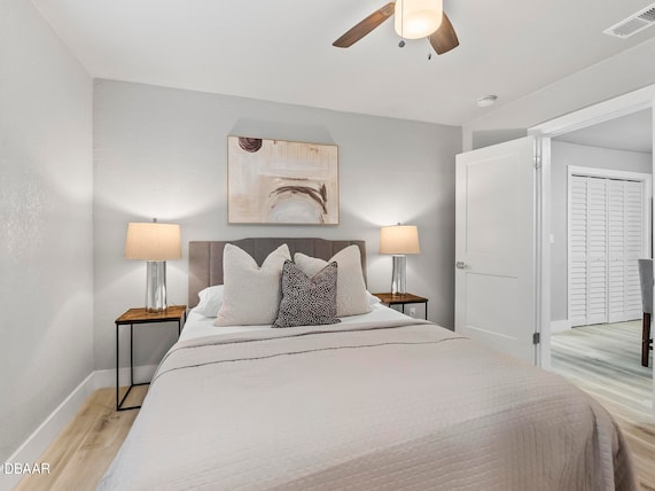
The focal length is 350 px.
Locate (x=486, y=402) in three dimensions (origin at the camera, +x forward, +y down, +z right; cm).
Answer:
(124, 56, 57)

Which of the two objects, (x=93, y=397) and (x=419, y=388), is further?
(x=93, y=397)

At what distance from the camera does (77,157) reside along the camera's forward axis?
2.46m

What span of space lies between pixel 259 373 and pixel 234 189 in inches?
80.2

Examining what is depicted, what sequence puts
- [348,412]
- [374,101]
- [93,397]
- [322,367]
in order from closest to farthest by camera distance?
[348,412]
[322,367]
[93,397]
[374,101]

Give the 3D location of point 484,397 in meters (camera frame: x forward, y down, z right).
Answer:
(1.26, 0.55, 0.57)

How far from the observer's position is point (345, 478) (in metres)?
0.95

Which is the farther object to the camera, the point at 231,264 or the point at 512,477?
the point at 231,264

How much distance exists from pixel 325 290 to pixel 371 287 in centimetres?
131

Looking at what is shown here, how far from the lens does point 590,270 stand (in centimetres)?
497

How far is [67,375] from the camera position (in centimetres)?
230

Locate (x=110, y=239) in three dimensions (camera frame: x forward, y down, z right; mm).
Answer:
(2805, -53, -1771)

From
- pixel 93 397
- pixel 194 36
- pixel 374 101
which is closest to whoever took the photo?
pixel 194 36

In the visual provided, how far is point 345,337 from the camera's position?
1891 millimetres

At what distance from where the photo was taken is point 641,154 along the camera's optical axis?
5.27m

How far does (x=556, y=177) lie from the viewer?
15.6ft

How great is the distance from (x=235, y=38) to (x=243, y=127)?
0.97 metres

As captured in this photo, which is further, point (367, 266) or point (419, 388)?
point (367, 266)

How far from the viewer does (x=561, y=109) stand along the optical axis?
9.43ft

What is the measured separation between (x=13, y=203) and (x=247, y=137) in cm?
183

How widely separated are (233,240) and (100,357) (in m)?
1.42

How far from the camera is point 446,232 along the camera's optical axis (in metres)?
3.92

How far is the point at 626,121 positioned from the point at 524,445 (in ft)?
13.8
